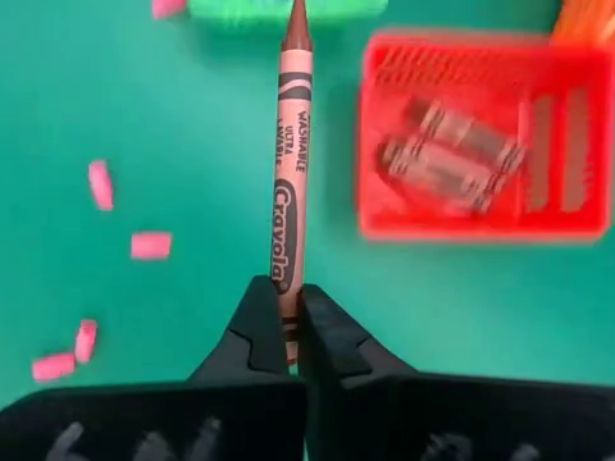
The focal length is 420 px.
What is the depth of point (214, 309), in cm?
29.7
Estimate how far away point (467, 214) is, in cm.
29.8
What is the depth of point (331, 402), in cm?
6.6
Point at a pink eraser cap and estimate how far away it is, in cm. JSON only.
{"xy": [86, 334], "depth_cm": 28.7}
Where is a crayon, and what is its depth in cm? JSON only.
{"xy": [297, 45], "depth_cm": 10.2}
